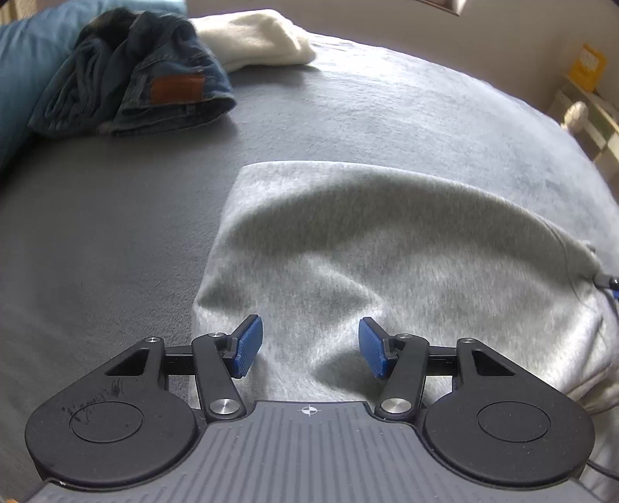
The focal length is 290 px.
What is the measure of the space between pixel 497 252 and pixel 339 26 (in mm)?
1247

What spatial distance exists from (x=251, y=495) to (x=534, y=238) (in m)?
0.30

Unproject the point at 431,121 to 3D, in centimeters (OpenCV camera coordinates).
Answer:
(17.7, -20.6, 36.5)

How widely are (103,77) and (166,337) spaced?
0.34m

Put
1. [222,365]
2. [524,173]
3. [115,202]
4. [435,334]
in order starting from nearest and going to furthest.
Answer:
[222,365] → [435,334] → [115,202] → [524,173]

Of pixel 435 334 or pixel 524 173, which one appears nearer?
pixel 435 334

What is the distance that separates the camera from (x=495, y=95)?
541 millimetres

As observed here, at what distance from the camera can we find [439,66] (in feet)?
1.82

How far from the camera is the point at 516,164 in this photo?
0.36m

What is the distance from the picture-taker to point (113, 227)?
0.20 meters

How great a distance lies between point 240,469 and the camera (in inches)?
1.80

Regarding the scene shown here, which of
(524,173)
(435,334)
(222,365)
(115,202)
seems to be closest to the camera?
(222,365)

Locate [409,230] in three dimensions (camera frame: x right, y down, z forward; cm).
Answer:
(7.3, -2.4, 20.8)

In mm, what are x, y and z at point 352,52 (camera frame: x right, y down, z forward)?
(85, -432, 485)

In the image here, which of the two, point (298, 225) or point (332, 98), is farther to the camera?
point (332, 98)

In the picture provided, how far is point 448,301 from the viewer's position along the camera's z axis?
19.8 centimetres

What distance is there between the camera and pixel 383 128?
0.33m

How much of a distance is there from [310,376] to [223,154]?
220 mm

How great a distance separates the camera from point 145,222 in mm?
213

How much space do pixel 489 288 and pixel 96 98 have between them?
0.49 m

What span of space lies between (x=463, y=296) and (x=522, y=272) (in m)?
0.09

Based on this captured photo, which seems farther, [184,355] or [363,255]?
[363,255]

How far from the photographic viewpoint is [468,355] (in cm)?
8.2
